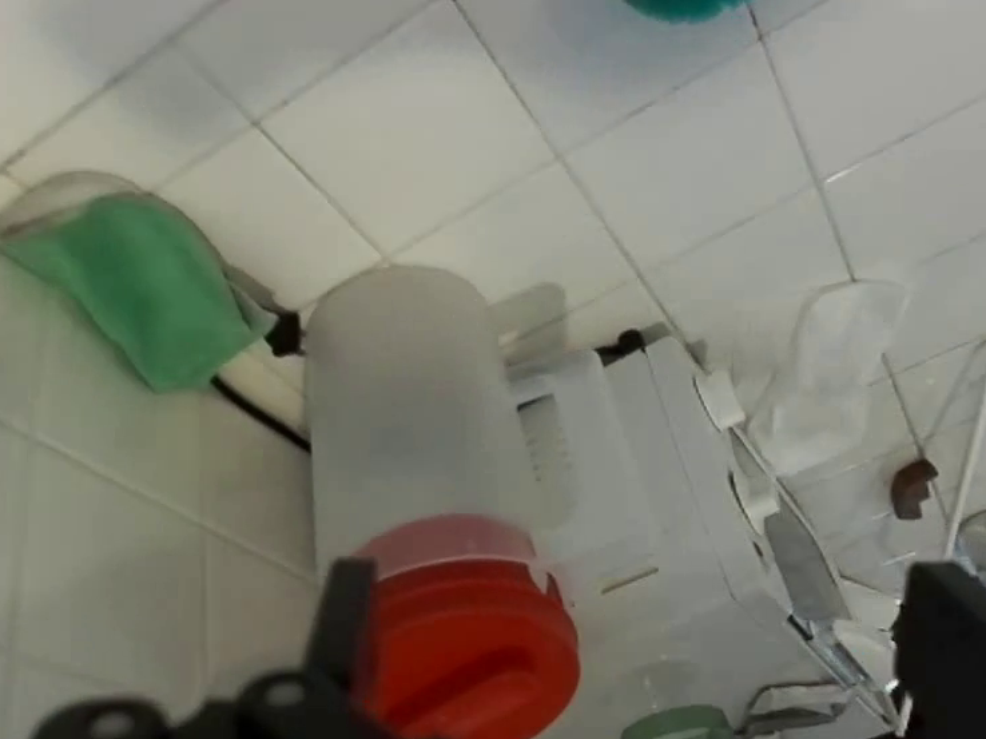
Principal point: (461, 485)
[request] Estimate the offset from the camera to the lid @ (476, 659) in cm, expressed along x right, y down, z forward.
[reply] (0.8, 7.8, 43.5)
